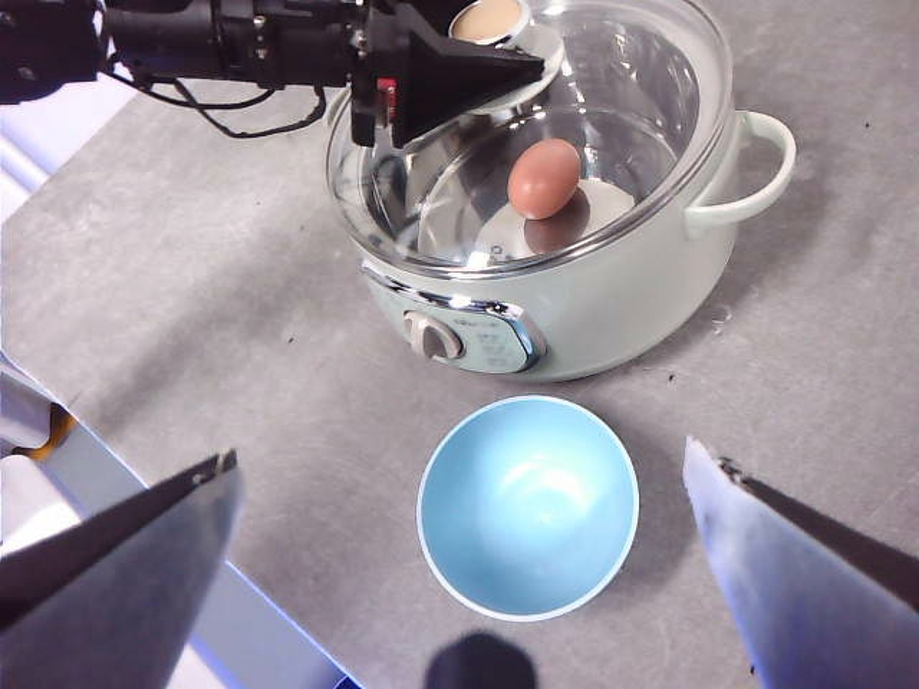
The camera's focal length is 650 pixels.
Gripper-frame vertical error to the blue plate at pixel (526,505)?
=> down 6.3 inches
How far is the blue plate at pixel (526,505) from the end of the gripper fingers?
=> 10.6 inches
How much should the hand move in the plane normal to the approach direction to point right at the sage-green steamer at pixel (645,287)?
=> right 3.7 inches, down 1.0 inches
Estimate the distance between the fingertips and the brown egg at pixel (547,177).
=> 12.4 inches
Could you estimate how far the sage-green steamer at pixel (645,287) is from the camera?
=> 13.7 inches
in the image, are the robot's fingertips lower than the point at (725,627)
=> no
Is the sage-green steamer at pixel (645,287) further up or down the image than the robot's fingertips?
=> up
